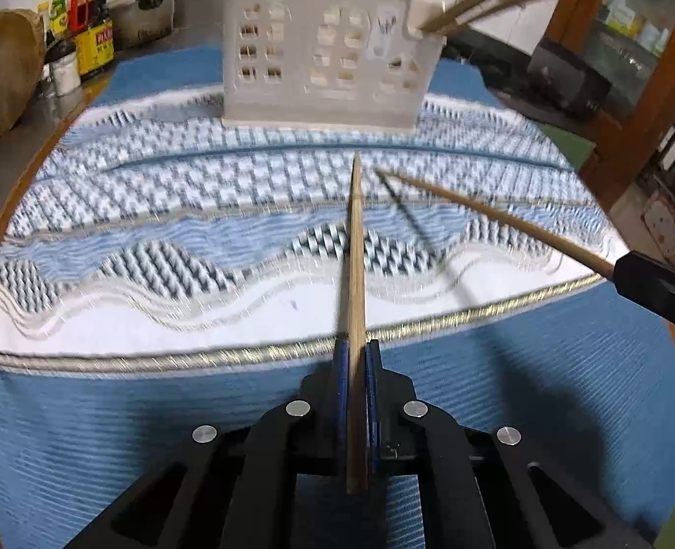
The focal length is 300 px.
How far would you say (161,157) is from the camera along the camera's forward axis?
207 millimetres

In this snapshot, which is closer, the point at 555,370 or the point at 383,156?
the point at 555,370

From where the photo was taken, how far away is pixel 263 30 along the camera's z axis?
173mm

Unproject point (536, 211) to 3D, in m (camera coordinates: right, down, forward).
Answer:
(0.197, -0.063, 0.251)

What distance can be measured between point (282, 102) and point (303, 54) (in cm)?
4.9

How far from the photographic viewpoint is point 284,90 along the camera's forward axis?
8.73 inches

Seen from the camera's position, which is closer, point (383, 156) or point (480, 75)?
point (383, 156)

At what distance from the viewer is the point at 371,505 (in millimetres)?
107

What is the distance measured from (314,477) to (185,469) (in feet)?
0.247

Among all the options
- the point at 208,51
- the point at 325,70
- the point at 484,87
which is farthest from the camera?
the point at 484,87

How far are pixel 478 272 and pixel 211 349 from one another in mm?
173

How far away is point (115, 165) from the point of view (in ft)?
0.640

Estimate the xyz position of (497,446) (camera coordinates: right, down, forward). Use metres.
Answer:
(0.039, 0.043, 0.059)

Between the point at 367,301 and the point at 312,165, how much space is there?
122 millimetres

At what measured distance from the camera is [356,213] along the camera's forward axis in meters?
0.193

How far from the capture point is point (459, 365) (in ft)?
0.504

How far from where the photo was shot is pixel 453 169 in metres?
0.259

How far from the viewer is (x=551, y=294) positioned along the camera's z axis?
0.194 m

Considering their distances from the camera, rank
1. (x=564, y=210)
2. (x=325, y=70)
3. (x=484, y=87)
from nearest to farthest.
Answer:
(x=325, y=70) < (x=564, y=210) < (x=484, y=87)

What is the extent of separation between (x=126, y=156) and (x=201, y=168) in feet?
0.271

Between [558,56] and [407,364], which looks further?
[558,56]

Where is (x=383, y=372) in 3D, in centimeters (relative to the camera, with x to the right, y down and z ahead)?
(1.5, 3.3, 9.8)

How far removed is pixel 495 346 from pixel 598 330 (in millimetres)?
124
